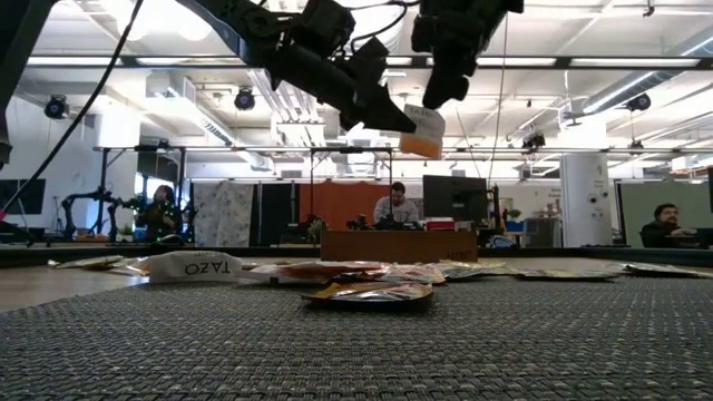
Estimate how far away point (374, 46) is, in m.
0.507
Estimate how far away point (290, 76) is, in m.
0.505
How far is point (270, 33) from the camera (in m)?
0.473
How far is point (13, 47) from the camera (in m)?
0.404
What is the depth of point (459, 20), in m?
0.467
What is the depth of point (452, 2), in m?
0.566
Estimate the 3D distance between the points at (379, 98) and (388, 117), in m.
0.034
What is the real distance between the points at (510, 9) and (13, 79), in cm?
66.6
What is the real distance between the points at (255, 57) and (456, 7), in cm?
32.3
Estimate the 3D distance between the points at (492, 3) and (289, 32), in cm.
30.2
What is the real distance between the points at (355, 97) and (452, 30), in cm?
16.2
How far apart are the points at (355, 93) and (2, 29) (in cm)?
39.0
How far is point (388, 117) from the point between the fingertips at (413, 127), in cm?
4.4
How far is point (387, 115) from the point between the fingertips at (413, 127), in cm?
4.6
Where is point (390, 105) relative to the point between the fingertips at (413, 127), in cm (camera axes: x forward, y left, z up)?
-1.9, 3.6, 2.8
